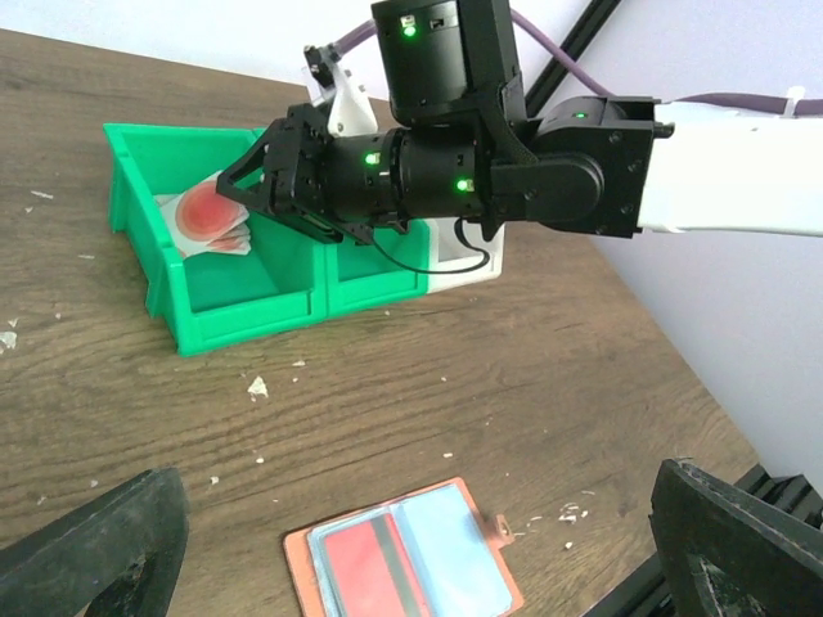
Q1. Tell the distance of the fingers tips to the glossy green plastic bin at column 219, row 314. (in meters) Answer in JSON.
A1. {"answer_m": 0.300}

